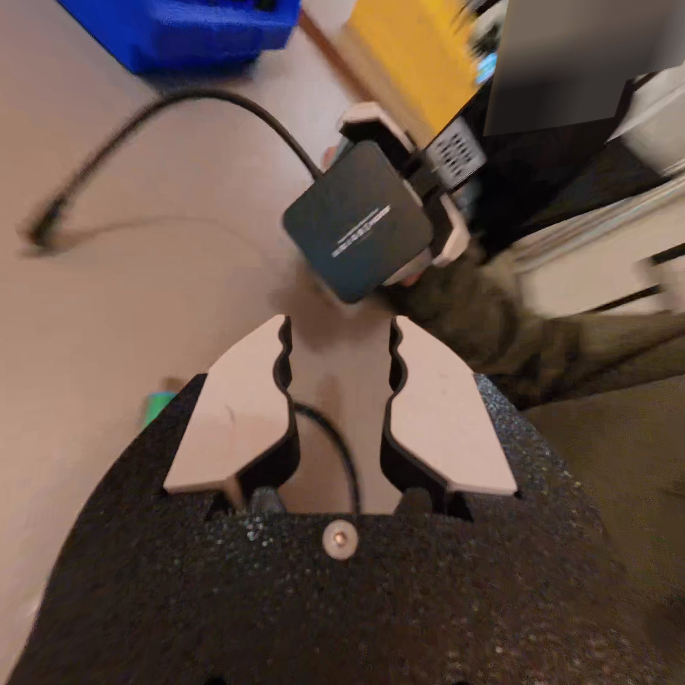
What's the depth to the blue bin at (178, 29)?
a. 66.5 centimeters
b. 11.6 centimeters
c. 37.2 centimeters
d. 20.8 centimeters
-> d.
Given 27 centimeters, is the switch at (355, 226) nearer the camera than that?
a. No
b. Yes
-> b.
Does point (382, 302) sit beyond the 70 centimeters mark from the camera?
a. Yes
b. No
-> b.
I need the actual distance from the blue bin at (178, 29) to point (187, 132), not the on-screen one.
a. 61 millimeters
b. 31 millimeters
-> a.
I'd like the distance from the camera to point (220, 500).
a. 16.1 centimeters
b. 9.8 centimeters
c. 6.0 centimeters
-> c.
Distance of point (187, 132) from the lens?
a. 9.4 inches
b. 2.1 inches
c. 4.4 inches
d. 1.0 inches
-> a.
